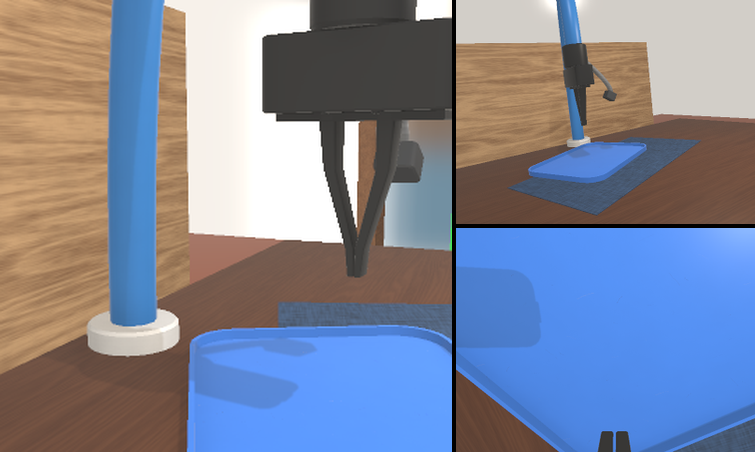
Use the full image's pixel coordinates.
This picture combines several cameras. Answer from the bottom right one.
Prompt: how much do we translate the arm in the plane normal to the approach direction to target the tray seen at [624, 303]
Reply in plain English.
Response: 0.006 m to the right and 0.008 m up, then it's aligned.

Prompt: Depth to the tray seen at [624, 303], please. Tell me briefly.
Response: Roughly 0.178 m.

